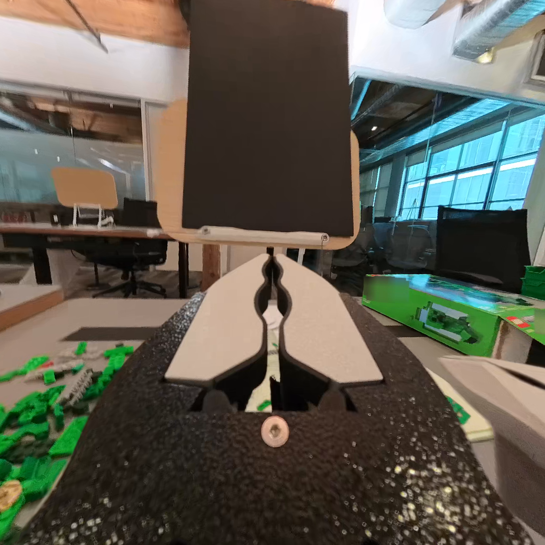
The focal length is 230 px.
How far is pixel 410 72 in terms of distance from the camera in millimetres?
2363

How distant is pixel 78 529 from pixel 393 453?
5.7cm

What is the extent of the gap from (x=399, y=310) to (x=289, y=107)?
1.443 ft

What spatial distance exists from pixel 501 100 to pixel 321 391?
4209 millimetres

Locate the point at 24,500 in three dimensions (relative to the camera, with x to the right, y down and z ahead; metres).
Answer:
(-0.159, 0.146, 0.146)

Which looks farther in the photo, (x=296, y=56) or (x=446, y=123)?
(x=446, y=123)

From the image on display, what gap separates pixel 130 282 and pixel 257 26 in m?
2.377

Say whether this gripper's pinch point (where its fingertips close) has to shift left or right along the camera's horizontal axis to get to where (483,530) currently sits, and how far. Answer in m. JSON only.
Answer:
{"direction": "right", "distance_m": 0.035}

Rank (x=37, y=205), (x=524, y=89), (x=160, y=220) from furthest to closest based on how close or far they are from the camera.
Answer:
(x=37, y=205) > (x=524, y=89) > (x=160, y=220)

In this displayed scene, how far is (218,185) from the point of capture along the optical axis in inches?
14.44

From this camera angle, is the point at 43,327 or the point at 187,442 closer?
the point at 187,442

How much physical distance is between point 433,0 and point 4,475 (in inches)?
136.67

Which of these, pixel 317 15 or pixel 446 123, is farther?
pixel 446 123

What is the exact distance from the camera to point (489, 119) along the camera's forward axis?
3933 millimetres

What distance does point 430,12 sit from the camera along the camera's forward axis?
6.842 feet

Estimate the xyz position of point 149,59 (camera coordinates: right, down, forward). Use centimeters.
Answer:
(-165.7, -286.3, 307.3)

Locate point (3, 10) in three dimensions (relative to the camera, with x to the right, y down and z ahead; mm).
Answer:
(-3169, -3082, 2691)

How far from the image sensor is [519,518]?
0.319 feet

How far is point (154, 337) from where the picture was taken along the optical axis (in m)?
0.076

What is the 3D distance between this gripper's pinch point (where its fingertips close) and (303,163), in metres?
0.315

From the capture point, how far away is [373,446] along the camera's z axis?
0.047m

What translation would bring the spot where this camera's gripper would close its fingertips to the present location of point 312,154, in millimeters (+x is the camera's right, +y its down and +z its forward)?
(70, -198, 258)

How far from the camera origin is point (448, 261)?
45.21 inches

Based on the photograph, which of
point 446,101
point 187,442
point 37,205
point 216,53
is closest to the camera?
point 187,442

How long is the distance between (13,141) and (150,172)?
5.837 feet

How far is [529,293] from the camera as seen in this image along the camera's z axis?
0.473m

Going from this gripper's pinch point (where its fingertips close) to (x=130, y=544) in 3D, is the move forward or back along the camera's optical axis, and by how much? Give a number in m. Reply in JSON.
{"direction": "back", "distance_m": 0.108}
